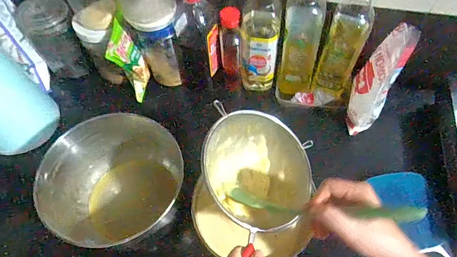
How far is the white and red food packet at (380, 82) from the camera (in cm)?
64.4
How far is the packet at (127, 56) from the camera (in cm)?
67.1
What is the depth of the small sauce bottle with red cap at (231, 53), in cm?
66.6
